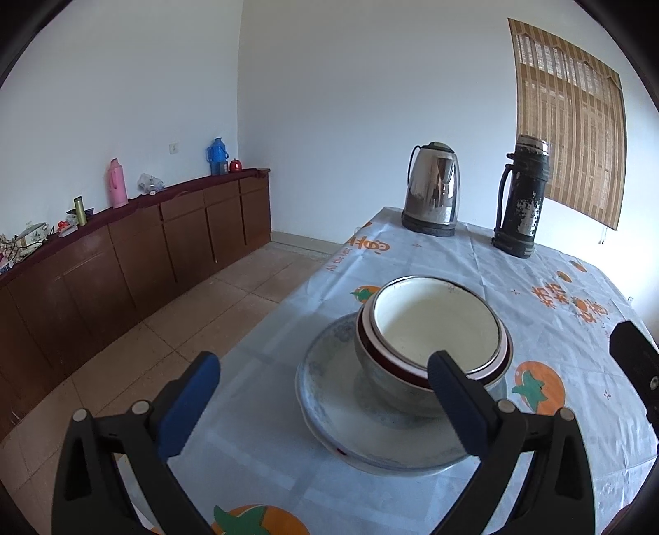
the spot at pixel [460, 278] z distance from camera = 416 mm
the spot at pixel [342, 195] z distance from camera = 2088 mm
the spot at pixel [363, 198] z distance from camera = 2016 mm
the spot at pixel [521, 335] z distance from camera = 278 mm
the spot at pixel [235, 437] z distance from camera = 176 mm
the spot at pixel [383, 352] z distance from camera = 153 mm
